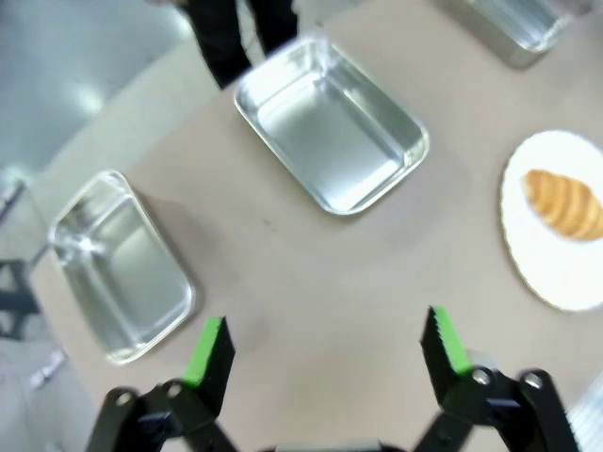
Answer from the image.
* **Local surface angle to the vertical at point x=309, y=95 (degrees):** 87°
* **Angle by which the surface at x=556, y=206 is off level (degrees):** 37°
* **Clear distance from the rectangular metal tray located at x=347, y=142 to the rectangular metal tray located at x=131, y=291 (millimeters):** 137 mm
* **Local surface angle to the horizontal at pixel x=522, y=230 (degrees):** 6°
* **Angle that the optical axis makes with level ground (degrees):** 78°
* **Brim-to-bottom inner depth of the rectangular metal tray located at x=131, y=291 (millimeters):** 52 mm
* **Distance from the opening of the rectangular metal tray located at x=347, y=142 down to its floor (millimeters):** 49 mm
